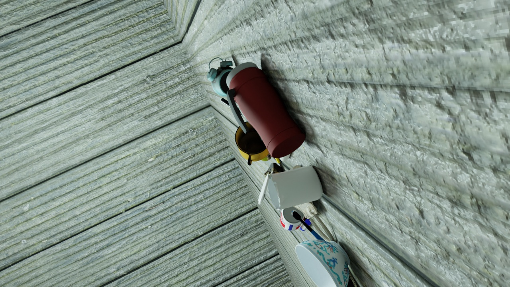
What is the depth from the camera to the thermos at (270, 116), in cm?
73.9
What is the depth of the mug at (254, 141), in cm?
106.0
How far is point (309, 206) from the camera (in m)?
0.881
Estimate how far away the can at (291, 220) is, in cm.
112.3
